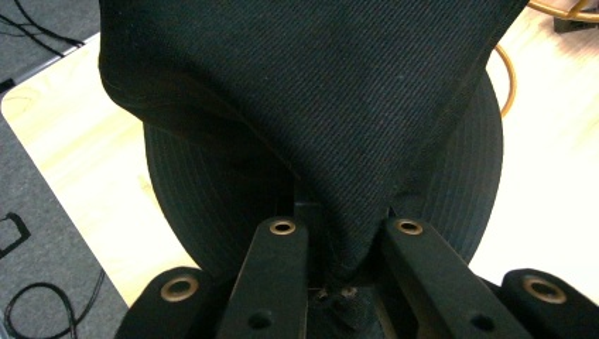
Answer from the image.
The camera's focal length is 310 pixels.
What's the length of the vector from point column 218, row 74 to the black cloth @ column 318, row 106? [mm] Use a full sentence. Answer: Measured in 3D, the distance from point column 218, row 74 to the black cloth @ column 318, row 106 is 25 mm.
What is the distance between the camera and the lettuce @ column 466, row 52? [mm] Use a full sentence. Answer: I can't spot any lettuce.
